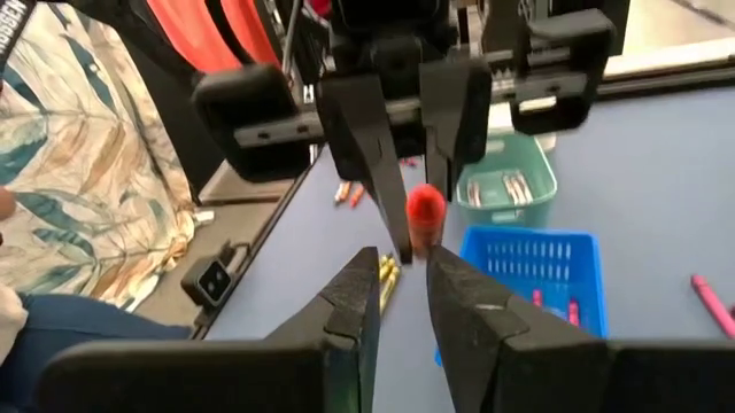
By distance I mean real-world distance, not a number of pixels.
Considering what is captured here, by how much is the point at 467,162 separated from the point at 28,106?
191.7cm

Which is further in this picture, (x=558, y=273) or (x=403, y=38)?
(x=558, y=273)

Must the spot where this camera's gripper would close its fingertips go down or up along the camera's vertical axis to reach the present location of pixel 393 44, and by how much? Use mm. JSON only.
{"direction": "up", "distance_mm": 90}

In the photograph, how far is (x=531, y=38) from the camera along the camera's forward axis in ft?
0.543

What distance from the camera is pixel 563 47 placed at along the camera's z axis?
170 millimetres

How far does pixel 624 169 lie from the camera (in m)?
0.467

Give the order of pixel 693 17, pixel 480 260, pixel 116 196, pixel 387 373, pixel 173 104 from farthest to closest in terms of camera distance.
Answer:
1. pixel 693 17
2. pixel 173 104
3. pixel 116 196
4. pixel 480 260
5. pixel 387 373

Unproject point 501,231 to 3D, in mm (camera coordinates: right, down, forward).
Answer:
(131, 25, 356)

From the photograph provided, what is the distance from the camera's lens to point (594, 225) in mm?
407

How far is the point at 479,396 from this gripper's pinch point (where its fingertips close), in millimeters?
45

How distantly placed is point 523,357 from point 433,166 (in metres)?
0.098

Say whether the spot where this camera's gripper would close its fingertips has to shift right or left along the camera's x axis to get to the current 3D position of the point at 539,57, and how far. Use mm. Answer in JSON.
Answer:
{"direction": "right", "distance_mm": 71}

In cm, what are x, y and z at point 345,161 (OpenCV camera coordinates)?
(-0.9, -2.1, 17.8)

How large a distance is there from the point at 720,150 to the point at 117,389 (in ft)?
2.039

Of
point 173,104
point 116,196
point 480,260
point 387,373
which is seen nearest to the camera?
point 387,373

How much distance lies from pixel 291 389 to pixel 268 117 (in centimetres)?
16.7

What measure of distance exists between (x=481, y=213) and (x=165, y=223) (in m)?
2.102

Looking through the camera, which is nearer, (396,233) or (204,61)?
(396,233)

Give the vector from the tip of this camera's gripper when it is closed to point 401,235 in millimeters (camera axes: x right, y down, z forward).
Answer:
(3, -7, 28)

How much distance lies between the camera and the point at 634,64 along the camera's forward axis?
653 millimetres

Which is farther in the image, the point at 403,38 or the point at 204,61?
the point at 204,61

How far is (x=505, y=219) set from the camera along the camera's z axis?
0.393 meters

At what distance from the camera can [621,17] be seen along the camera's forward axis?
2.186 metres

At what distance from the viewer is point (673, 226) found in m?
0.378

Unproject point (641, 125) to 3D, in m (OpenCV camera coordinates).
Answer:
(0.397, -0.114, 0.530)

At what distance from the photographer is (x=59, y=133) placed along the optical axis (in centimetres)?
156.7

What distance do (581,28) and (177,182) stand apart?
2284 mm
